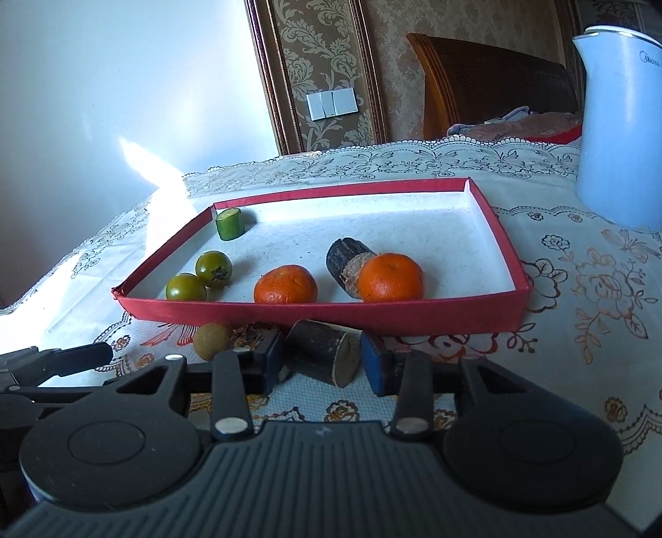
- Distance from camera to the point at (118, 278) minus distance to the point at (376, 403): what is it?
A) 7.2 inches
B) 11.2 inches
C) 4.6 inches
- A
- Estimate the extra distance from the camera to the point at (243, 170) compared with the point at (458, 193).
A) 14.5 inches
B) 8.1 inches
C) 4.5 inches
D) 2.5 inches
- A
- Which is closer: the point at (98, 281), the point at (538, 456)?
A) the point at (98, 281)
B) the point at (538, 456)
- B
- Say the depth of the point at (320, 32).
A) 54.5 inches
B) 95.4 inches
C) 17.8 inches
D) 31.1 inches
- D
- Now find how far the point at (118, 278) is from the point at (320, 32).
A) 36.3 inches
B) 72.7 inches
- A
